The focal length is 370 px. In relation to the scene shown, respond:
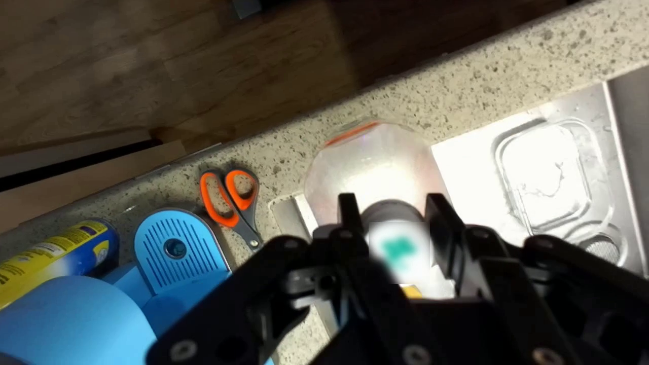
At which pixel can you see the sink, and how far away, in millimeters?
(587,104), 579 millimeters

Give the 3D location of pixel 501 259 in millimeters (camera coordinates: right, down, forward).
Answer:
(50, 22, 106)

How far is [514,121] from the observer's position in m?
0.590

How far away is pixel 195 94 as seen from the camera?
1.234 m

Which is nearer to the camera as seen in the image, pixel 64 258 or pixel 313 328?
pixel 64 258

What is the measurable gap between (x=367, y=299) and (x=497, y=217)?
604 mm

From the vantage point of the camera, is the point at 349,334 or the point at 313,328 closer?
the point at 349,334

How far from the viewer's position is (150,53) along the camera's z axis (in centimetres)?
120.4

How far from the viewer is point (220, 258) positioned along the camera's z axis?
444mm

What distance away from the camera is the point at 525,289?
92 millimetres

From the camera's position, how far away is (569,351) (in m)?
0.071

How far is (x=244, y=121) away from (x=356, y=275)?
1.216 m

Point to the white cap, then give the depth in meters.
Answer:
(397,248), 0.145 meters

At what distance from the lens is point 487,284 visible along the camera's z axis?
3.84 inches

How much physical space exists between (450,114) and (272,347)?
38.7 centimetres

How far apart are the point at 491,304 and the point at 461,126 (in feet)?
1.239

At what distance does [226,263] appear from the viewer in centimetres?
44.8

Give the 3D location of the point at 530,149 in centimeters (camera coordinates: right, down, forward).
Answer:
(32.5, -5.4, 59.5)

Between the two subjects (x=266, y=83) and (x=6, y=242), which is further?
(x=266, y=83)
